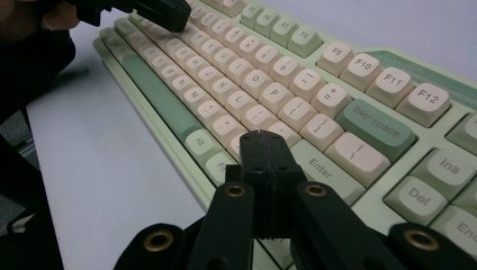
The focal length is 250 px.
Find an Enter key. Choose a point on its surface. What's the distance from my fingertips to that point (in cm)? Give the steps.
Where the fingertips would meet: pixel (257, 149), depth ≈ 11.2 cm
Enter key: pixel (323, 169), depth ≈ 12.3 cm
Ahead = object depth - fingertip depth = 12.3 - 11.2 = 1.1 cm
Right of the fingertips ≈ 3.4 cm
Down from the fingertips ≈ 1.1 cm
Distance = √(ahead² + right² + down²) = √(1.1² + 3.4² + 1.1²) = 3.7 cm
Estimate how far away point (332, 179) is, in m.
0.119
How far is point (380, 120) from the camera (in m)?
0.126
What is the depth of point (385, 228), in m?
0.107
